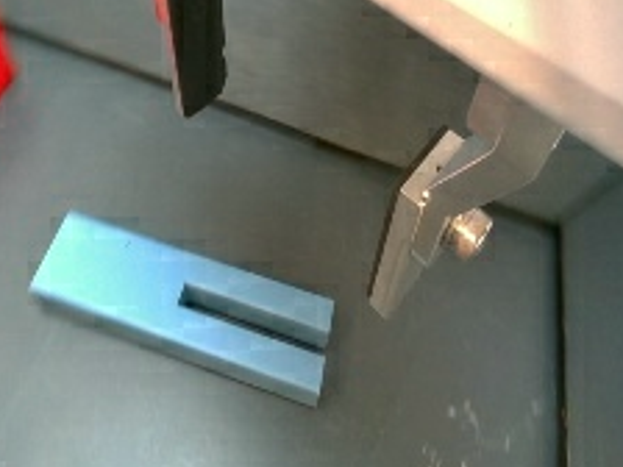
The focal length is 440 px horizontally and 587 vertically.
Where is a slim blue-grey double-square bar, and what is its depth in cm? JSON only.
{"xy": [251, 329], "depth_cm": 22.7}
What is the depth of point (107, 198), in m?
0.27
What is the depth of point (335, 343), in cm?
22.6
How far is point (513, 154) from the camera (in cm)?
8.8
